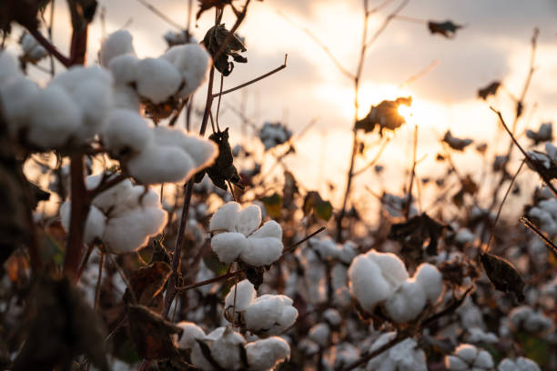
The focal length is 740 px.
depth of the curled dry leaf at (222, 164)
0.813 m
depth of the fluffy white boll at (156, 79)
0.576 m
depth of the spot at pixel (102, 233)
0.632 m
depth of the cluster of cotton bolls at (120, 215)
0.647 m
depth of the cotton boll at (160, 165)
0.552 m
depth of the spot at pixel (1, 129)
0.505 m
